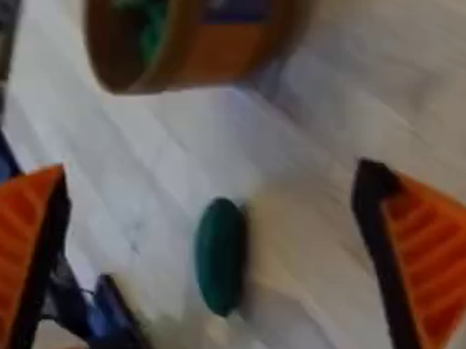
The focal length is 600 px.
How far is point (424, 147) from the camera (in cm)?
32.1
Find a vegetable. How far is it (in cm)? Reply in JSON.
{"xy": [219, 257], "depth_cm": 43.9}
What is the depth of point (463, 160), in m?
0.302
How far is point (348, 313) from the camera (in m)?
0.370
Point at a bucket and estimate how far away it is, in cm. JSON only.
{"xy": [226, 0], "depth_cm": 35.9}
